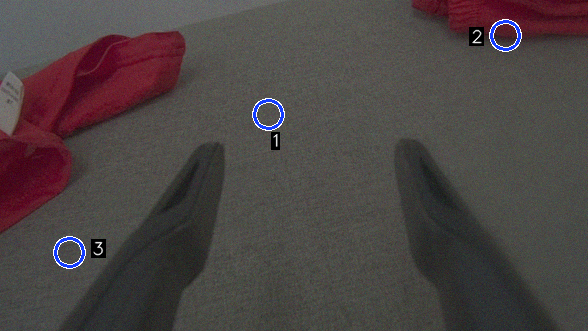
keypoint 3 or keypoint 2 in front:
Keypoint 3.
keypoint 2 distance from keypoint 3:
28.1 cm.
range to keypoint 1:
25.5 cm.
